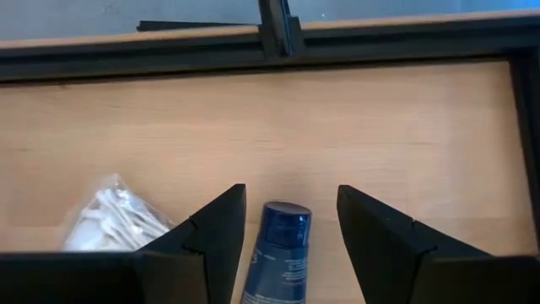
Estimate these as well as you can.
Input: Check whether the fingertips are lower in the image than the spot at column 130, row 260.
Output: No.
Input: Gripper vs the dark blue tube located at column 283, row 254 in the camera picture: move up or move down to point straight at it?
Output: Move the hand down.
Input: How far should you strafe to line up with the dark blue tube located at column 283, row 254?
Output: 0.1 inches left, roughly.
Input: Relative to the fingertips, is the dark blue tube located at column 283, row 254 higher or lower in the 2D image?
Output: The dark blue tube located at column 283, row 254 is lower in the 2D image.
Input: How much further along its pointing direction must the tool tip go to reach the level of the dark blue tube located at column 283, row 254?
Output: About 0.8 inches, forward only.
